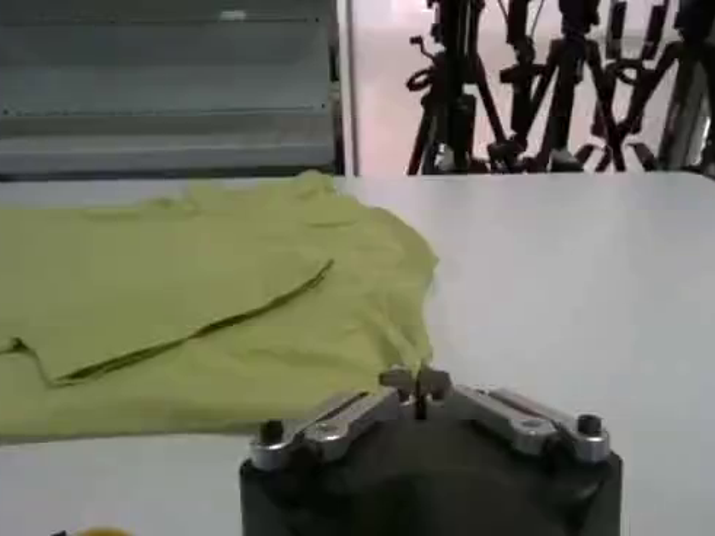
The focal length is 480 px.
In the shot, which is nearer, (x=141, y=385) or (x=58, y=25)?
(x=141, y=385)

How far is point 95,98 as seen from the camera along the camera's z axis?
4.166ft

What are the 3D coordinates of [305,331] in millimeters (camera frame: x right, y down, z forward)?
(-29, 36, 276)

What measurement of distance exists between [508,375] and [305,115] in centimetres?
108.9

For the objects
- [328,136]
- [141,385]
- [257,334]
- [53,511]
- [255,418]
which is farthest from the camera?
[328,136]

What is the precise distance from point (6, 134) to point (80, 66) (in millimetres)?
249

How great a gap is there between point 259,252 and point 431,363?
7.11 inches

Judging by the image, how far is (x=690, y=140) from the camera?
104.5cm

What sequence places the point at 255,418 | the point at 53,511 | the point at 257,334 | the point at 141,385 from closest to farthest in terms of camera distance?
the point at 53,511
the point at 255,418
the point at 141,385
the point at 257,334

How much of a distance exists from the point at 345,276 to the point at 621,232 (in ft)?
0.77

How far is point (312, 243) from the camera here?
1.257 ft

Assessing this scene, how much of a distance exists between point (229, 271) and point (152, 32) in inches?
43.09

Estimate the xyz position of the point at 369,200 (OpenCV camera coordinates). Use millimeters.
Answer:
(13, -66, 479)

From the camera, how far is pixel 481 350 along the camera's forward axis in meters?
0.25

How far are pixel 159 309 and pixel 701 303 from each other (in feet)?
1.11

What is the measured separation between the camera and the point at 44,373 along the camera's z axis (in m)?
0.26

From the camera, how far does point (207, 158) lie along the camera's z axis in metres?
0.97

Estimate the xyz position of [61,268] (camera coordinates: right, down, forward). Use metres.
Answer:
(-0.212, 0.001, 0.368)

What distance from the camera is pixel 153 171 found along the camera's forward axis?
1.09 m

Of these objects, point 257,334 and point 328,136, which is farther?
point 328,136

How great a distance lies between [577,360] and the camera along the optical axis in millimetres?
241

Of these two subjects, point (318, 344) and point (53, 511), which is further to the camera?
point (318, 344)

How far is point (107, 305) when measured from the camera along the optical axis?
0.32 m
